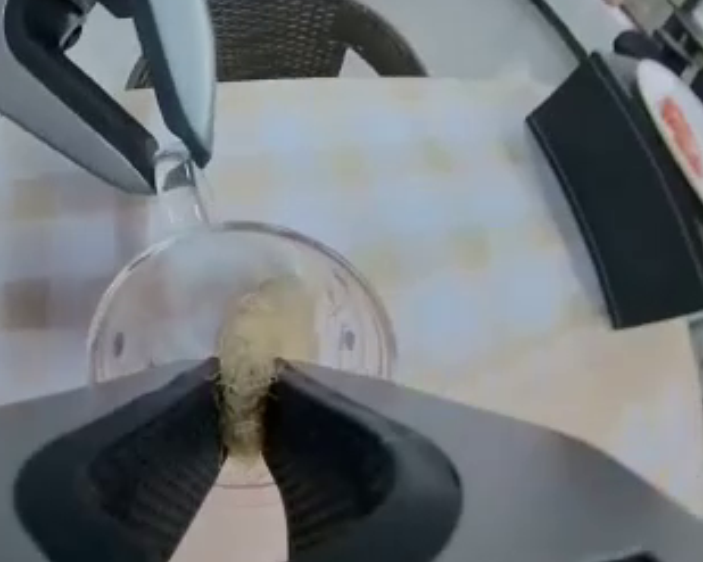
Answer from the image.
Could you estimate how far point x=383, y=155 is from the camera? about 24.5 cm
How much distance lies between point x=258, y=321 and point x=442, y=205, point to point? about 17.8 cm
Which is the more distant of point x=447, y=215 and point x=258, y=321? point x=447, y=215
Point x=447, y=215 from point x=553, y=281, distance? about 10.3 cm
